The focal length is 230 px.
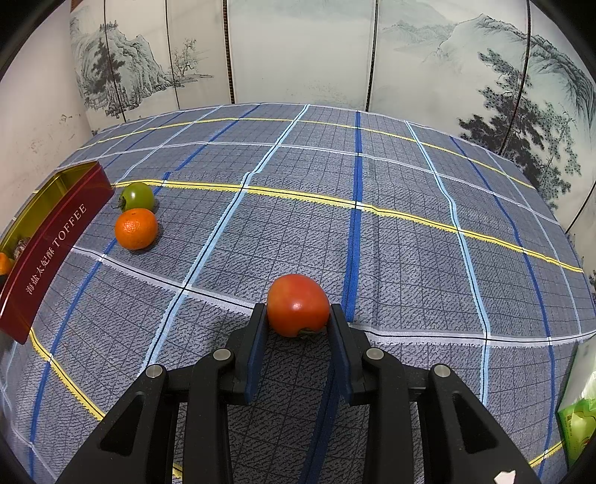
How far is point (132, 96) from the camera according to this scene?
2.836ft

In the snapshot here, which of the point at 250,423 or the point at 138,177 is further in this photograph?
the point at 138,177

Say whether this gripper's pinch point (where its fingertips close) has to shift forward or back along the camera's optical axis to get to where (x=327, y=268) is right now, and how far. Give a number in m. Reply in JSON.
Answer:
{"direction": "forward", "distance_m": 0.020}

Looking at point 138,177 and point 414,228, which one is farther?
point 138,177

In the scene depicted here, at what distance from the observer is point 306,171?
0.741 ft

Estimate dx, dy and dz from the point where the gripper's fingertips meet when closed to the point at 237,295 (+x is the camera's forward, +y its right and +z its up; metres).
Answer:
(0.007, -0.037, 0.010)

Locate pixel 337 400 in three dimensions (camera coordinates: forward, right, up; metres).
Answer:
(0.096, 0.021, -0.074)

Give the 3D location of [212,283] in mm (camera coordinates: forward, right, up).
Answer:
(141, -54, -20)

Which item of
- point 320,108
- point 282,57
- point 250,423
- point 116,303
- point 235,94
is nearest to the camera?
point 250,423

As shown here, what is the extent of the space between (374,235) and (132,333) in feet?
0.613

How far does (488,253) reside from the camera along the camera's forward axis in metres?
0.157

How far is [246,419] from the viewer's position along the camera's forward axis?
90 mm

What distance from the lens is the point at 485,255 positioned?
155mm

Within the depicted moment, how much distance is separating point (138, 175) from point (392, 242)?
1.015ft

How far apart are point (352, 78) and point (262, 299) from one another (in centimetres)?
76.7

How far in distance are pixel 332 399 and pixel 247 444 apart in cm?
4.9

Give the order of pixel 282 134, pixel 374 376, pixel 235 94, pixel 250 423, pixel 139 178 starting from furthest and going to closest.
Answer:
1. pixel 235 94
2. pixel 282 134
3. pixel 139 178
4. pixel 250 423
5. pixel 374 376

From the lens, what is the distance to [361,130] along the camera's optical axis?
316 mm

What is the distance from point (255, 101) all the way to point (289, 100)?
0.132 metres

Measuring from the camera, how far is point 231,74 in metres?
0.625

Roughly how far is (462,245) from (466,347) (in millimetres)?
95

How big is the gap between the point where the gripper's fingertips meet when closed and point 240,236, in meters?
0.075

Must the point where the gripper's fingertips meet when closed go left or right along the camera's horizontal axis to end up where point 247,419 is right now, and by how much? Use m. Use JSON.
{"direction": "left", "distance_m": 0.025}

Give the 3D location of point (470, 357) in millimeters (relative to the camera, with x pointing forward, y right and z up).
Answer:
(102, 110, -66)

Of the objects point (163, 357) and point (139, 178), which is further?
point (139, 178)

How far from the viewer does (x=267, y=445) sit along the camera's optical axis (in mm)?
81

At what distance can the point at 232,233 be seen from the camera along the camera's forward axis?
0.558 feet
